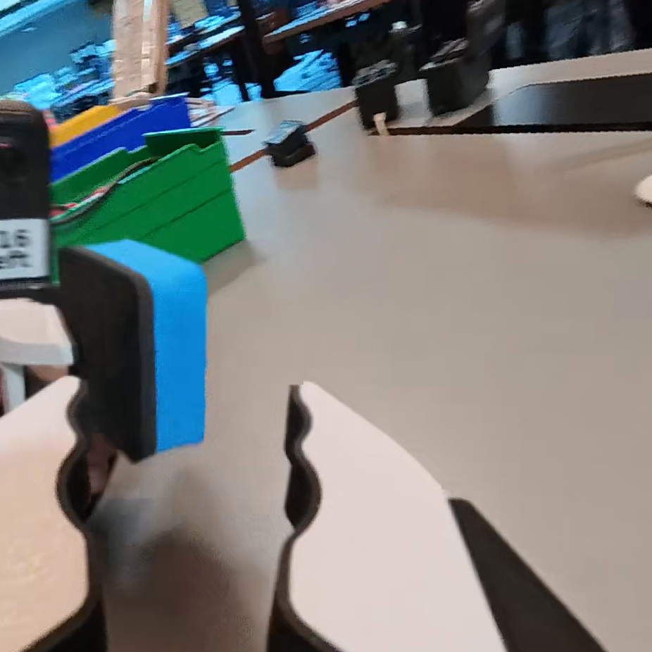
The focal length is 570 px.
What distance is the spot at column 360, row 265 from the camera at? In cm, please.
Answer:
approximately 44.7 cm
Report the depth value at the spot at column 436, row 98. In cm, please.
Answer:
approximately 71.8 cm
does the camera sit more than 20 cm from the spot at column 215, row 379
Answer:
yes
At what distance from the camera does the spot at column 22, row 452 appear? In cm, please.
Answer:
approximately 8.9 cm
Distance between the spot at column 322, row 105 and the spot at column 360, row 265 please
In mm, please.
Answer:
approximately 640 mm
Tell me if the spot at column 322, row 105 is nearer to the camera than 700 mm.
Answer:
no
